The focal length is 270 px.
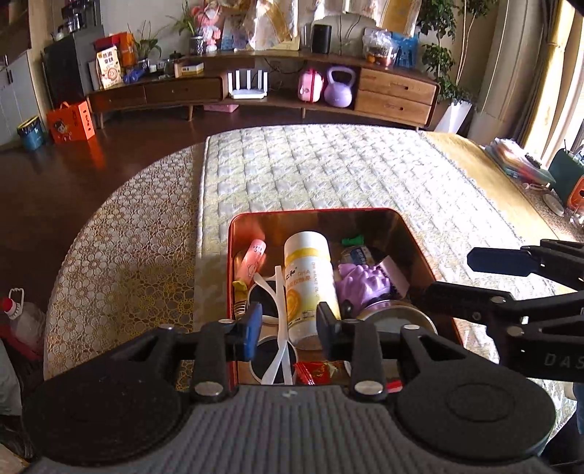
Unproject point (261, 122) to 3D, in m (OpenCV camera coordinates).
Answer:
(-0.176, -0.787, 1.659)

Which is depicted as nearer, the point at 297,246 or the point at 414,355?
the point at 414,355

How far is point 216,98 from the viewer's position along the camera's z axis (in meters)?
1.535

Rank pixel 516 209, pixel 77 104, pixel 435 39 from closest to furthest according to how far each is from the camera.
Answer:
pixel 516 209
pixel 435 39
pixel 77 104

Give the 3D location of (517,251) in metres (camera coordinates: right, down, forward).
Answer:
(0.150, 0.005, 0.133)

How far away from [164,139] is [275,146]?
136.2cm

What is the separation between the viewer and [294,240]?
0.262 meters

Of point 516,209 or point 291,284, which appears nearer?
point 291,284

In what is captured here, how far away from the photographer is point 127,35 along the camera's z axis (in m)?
1.334

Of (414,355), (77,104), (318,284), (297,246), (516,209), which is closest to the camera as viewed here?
(414,355)

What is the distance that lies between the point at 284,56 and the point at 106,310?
1.652 meters

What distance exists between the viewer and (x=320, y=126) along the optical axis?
1.804ft

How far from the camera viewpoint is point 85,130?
4.956 feet

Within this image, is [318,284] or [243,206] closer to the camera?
[318,284]

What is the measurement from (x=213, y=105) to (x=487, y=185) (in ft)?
5.917

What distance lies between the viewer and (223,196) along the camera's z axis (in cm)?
37.8

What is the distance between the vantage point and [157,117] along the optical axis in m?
1.731

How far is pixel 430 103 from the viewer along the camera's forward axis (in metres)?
1.384

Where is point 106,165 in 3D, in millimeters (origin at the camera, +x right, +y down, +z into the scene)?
(-1090, -467, 1323)

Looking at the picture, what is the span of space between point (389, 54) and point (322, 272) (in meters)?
1.717

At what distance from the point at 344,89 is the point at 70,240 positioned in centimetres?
166.8

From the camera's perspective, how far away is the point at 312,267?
236 mm

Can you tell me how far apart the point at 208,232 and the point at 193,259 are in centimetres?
4.2
